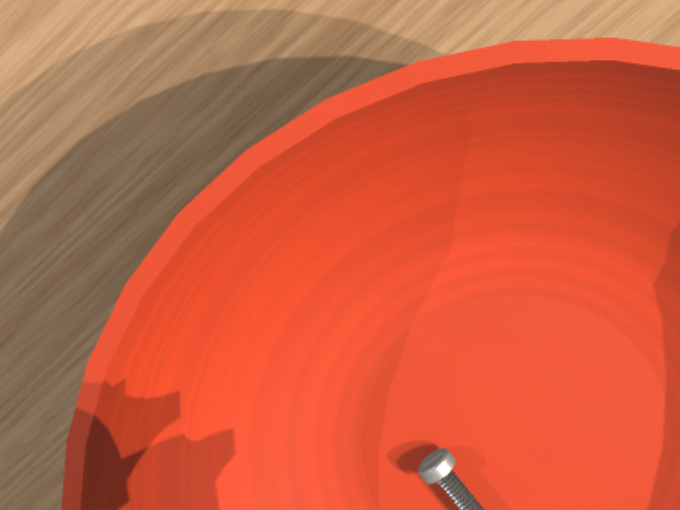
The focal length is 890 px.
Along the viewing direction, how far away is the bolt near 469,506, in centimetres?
17.7
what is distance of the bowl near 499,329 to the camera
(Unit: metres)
0.175
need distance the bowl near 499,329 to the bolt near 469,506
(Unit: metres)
0.036
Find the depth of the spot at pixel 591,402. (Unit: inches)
7.0
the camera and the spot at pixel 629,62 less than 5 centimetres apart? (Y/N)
N
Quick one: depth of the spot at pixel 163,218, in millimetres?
178
